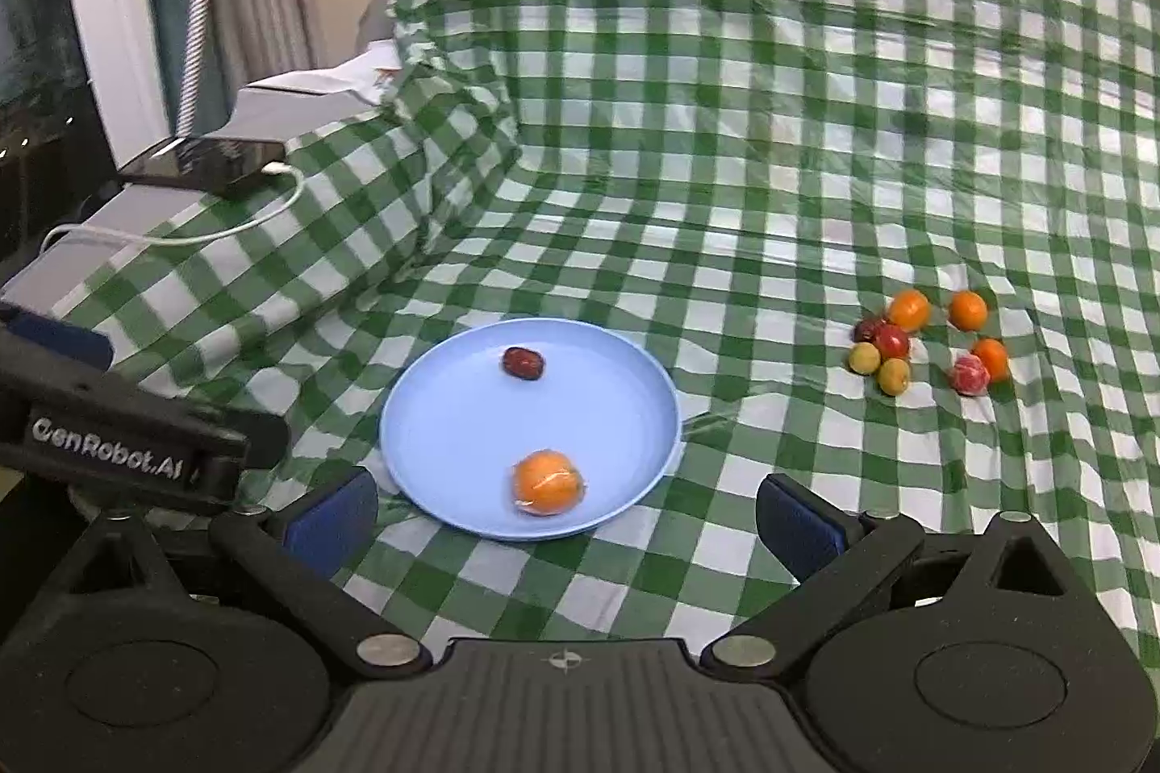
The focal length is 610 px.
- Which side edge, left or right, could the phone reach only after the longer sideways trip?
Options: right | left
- right
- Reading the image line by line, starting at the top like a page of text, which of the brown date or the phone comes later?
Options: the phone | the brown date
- the brown date
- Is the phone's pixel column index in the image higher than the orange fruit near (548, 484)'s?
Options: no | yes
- no
